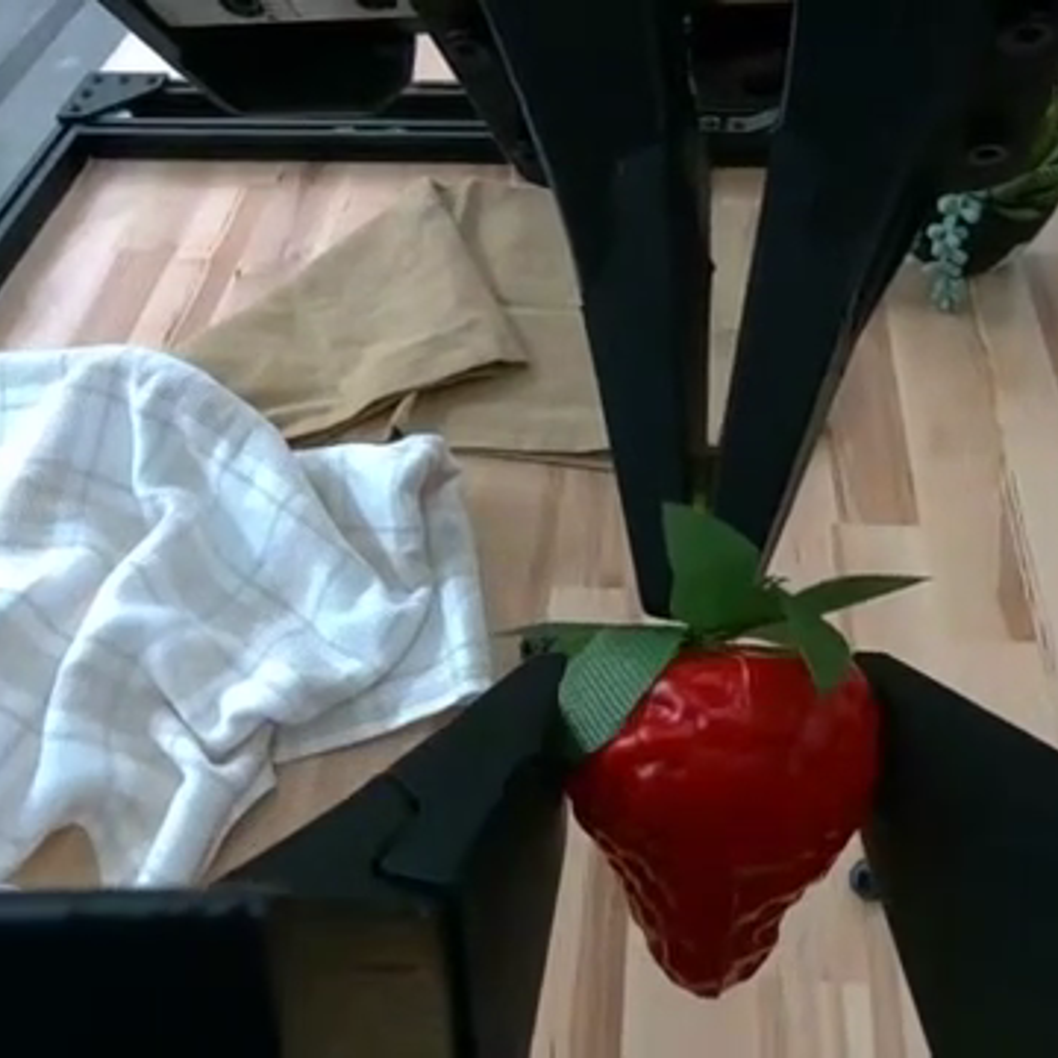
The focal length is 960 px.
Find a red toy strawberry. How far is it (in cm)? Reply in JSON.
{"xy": [721, 709], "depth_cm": 8.9}
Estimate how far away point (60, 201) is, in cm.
65.5
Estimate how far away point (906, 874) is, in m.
0.088
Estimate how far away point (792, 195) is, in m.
0.100
